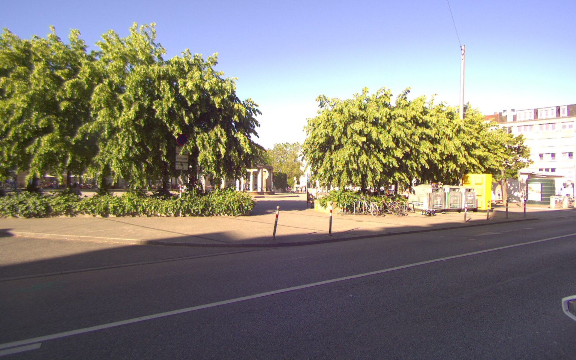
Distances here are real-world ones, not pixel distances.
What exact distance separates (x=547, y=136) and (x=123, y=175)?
82.6 m

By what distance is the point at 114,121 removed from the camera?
11076mm

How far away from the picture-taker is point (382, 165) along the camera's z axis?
56.3 ft

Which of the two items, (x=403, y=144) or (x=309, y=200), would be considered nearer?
(x=403, y=144)

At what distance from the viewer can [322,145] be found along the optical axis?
16.9m

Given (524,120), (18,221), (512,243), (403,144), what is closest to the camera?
(512,243)

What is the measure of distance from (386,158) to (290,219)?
23.4 feet

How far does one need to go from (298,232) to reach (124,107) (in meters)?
8.14

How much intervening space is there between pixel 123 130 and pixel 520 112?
3394 inches

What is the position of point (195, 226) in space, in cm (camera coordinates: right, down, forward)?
(-330, 150, 1029)

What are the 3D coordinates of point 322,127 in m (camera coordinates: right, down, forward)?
(1.75, -2.92, 16.32)

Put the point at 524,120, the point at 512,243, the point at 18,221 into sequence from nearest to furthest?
the point at 512,243 → the point at 18,221 → the point at 524,120

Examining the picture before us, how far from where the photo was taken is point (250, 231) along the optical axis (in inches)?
377

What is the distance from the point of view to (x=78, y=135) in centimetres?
1170

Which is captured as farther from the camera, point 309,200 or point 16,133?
point 309,200

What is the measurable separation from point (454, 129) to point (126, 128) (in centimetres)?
1924

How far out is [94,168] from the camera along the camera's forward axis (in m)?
11.9

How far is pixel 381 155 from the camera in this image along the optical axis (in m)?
16.4

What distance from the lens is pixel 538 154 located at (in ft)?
216

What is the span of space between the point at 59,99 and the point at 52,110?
0.76m

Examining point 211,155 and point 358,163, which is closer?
point 211,155

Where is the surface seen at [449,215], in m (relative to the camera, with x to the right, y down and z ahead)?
(8.27, 1.67, 15.33)

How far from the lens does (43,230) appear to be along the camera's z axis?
877cm
